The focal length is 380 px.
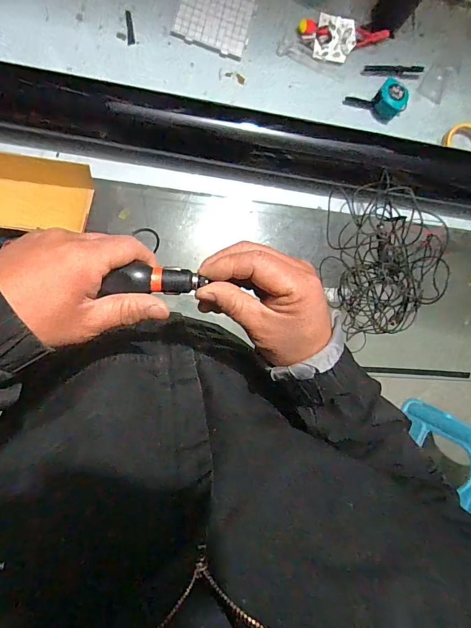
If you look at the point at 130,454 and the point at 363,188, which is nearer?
the point at 130,454

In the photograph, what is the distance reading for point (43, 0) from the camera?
0.727 meters

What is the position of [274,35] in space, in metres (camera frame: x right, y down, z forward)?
(0.079, -0.567, 0.796)

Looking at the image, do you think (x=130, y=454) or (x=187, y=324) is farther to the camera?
(x=187, y=324)

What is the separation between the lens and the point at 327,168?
0.798 metres

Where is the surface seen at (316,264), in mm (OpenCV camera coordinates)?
(173, -103, 819)

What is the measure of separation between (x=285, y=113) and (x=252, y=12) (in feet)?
0.646

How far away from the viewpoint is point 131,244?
284 millimetres

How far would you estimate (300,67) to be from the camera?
818 millimetres

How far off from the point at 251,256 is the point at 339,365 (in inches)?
5.03

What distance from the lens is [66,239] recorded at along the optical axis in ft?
0.851

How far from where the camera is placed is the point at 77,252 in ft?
0.829

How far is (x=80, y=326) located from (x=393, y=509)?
307 mm

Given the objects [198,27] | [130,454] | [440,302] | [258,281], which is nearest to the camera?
[130,454]

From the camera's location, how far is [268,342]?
0.308 m

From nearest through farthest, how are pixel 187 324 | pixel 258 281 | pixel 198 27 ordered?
pixel 258 281 → pixel 187 324 → pixel 198 27

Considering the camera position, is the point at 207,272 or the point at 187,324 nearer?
the point at 207,272

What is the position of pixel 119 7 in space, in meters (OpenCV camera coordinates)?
(-0.226, -0.593, 0.749)

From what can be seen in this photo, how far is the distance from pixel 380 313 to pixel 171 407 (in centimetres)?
62.7

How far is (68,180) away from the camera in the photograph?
2.277ft

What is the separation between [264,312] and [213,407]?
85 millimetres

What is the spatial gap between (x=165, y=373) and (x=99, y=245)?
12.6cm

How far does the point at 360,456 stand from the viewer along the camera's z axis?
1.162 ft
